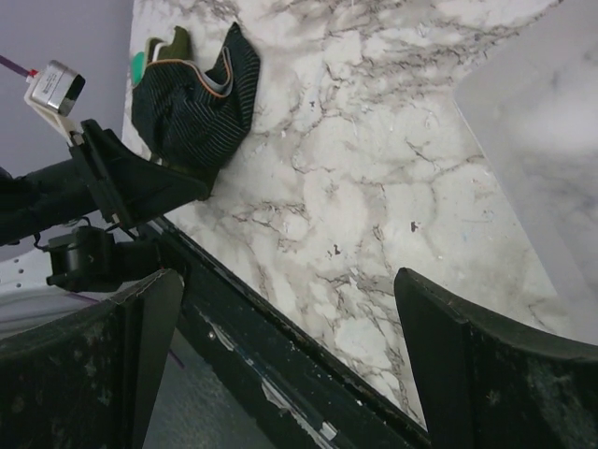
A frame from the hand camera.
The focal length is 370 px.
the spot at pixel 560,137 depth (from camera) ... 20 centimeters.
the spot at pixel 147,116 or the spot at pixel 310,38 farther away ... The spot at pixel 147,116.
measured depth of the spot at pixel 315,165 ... 34 centimeters.
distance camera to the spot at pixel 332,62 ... 32 centimeters.
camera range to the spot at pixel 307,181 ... 35 centimeters.
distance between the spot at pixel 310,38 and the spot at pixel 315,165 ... 12 centimeters.
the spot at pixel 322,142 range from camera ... 33 centimeters.
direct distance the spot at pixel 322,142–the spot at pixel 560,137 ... 18 centimeters.
